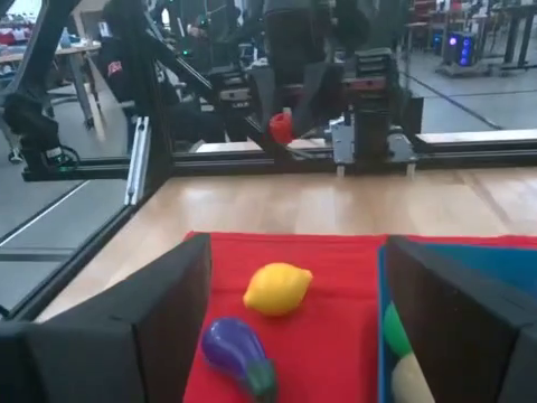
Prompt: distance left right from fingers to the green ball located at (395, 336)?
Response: right 7.6 centimetres

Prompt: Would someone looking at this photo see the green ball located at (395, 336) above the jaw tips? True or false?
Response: false

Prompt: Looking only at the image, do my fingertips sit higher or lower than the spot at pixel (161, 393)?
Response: higher

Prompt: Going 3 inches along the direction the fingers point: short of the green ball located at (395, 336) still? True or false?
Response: true

